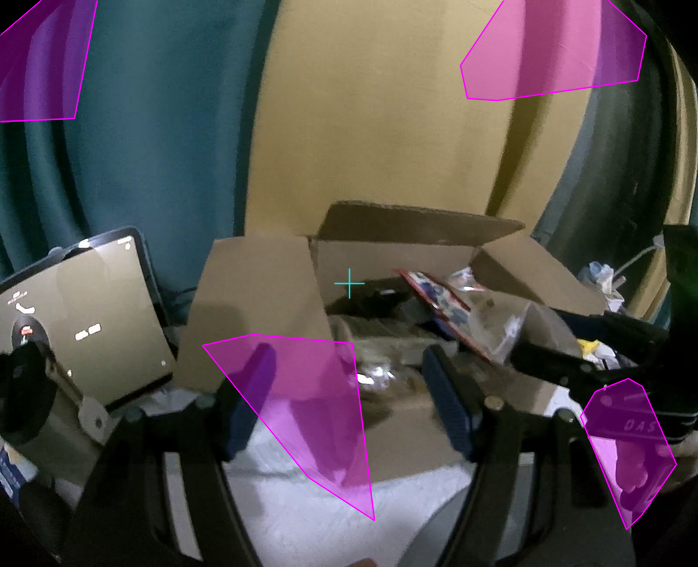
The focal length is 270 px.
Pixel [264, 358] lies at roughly 10.2 cm from the camera.
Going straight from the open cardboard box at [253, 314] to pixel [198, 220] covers 15.6 cm.
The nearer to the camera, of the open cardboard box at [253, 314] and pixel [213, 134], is the open cardboard box at [253, 314].
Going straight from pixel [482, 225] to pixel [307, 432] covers 30.0 cm.
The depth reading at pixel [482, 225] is 28.9 cm.
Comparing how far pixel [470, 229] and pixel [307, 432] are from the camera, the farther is pixel [470, 229].
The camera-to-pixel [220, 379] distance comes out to 13.7 cm.
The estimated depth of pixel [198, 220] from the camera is 26.6 cm.
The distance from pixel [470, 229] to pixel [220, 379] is 30.3 cm.
